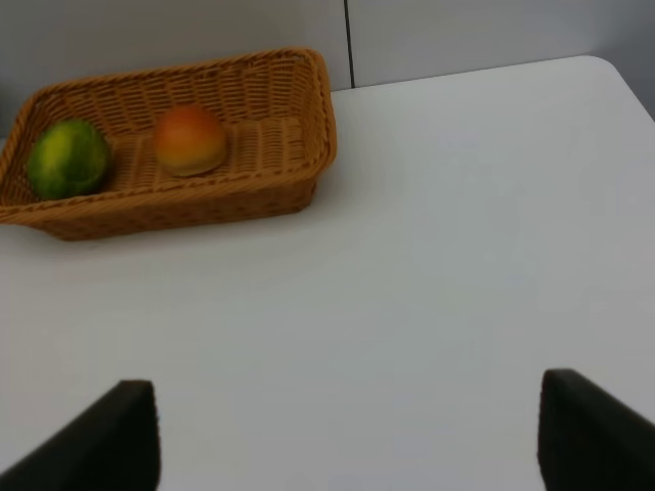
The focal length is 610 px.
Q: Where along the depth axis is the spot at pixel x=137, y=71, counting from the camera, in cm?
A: 64.4 centimeters, roughly.
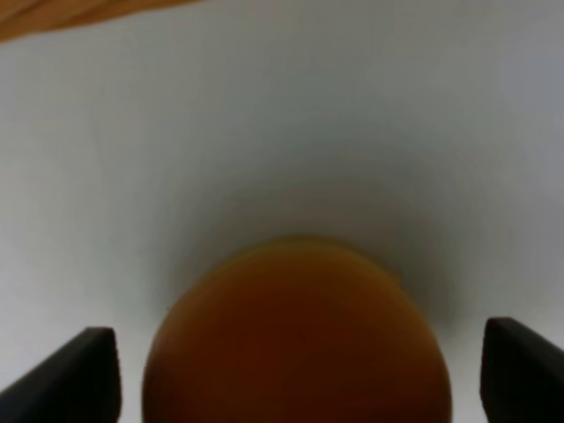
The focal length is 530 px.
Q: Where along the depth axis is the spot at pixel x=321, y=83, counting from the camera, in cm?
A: 13.4 centimeters, roughly.
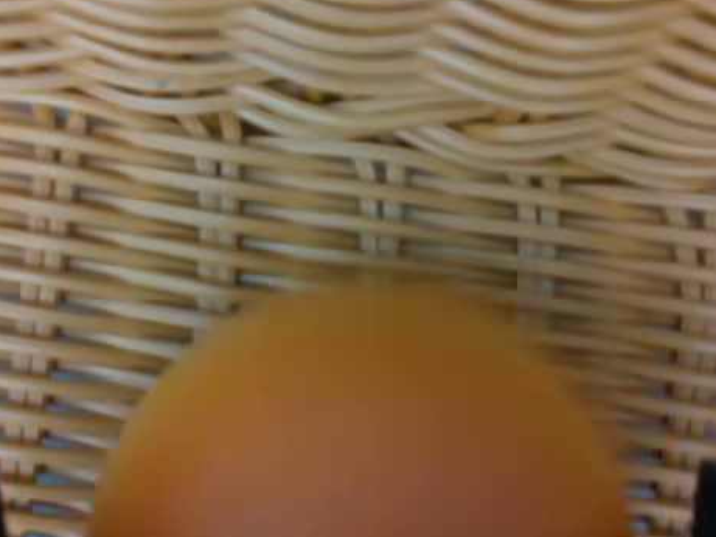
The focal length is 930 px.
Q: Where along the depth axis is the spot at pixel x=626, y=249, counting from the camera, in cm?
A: 14.9 centimeters, roughly.
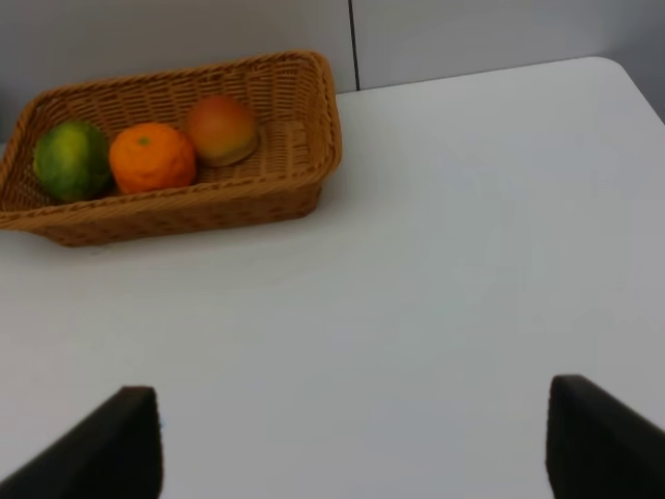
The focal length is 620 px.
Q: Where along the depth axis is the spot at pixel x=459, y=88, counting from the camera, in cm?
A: 64.8 centimeters, roughly.
